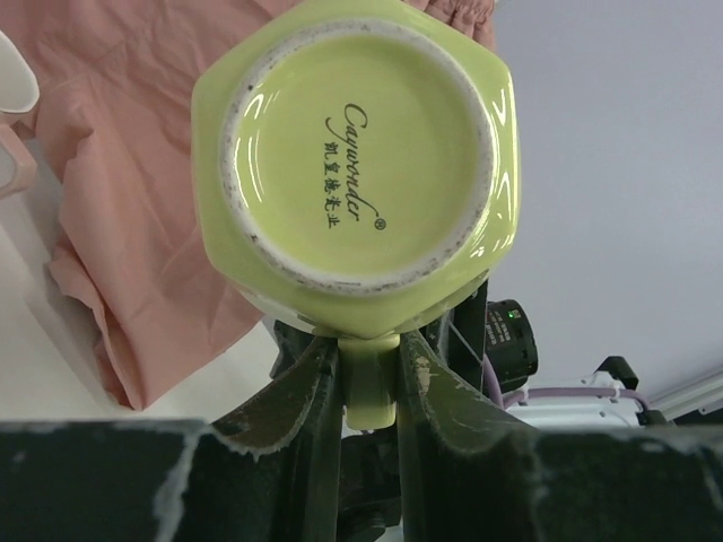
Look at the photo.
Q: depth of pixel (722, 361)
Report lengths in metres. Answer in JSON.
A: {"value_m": 0.713}
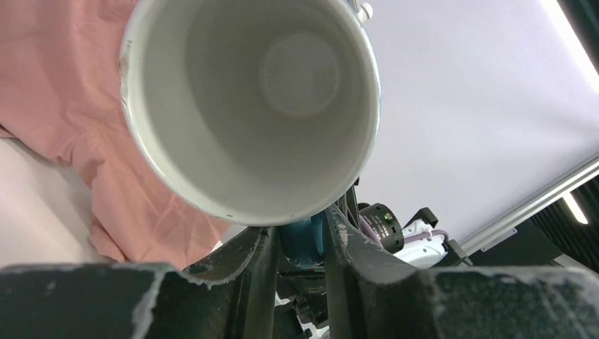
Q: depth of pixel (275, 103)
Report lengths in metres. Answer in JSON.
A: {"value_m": 0.163}
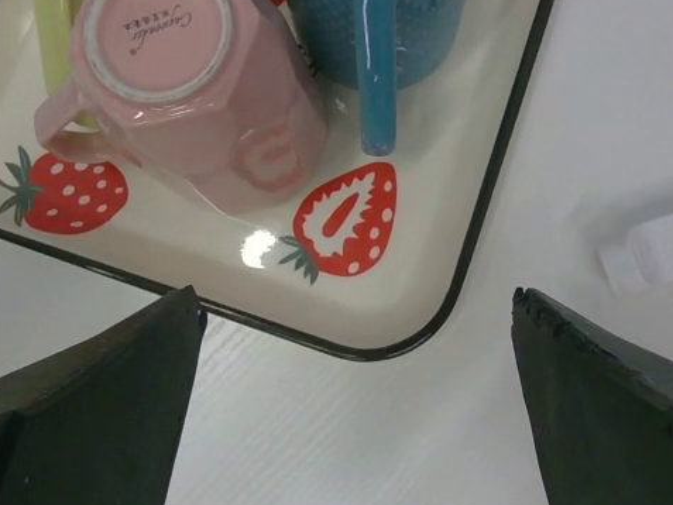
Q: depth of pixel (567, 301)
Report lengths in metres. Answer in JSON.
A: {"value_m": 0.285}
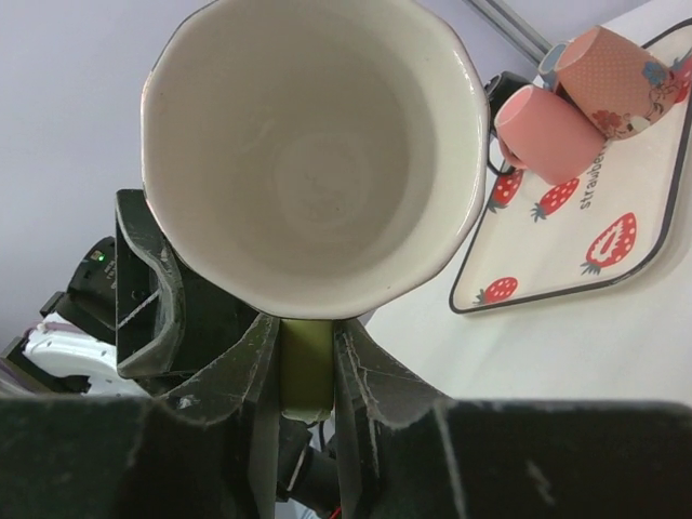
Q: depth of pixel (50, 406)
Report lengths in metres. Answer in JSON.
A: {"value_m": 0.032}
